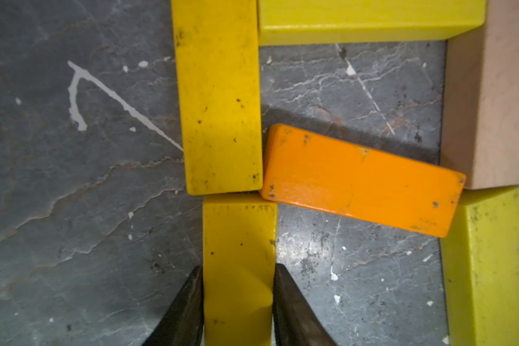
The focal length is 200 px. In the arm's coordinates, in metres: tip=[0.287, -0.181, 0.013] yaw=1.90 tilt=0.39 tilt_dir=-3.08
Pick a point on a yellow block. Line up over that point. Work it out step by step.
Yellow block: at (238, 244)
Going straight down, the gripper lands at: (238, 280)
Offset right in the image ≈ -0.002 m
Offset up in the image ≈ 0.025 m
Image right, in the arm's axes = (cos(yaw), sin(yaw)) = (cos(1.90), sin(1.90)) = (-0.323, 0.946)
Image up, in the arm's axes = (-sin(yaw), cos(yaw)) = (-0.946, -0.323)
Move = offset right × image right + offset up × image up = -0.002 × (-0.323, 0.946) + 0.025 × (-0.946, -0.323) = (-0.023, -0.010) m
Target = tip + move = (0.287, -0.181) + (-0.023, -0.010) = (0.264, -0.191) m
Distance to move = √((-0.023)² + (-0.010)²) = 0.025 m
Lined up before the move (within 0.02 m)? 0.025 ≥ 0.02, so no
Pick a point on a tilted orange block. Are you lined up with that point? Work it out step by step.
Tilted orange block: at (362, 182)
Going straight down, the gripper lands at: (238, 280)
Offset right in the image ≈ 0.049 m
Offset up in the image ≈ 0.047 m
Image right, in the arm's axes = (cos(yaw), sin(yaw)) = (cos(1.90), sin(1.90)) = (-0.323, 0.946)
Image up, in the arm's axes = (-sin(yaw), cos(yaw)) = (-0.946, -0.323)
Move = offset right × image right + offset up × image up = 0.049 × (-0.323, 0.946) + 0.047 × (-0.946, -0.323) = (-0.060, 0.031) m
Target = tip + move = (0.287, -0.181) + (-0.060, 0.031) = (0.227, -0.150) m
Distance to move = √((-0.060)² + 0.031²) = 0.068 m
Lined up (within 0.02 m)? 0.068 ≥ 0.02, so no
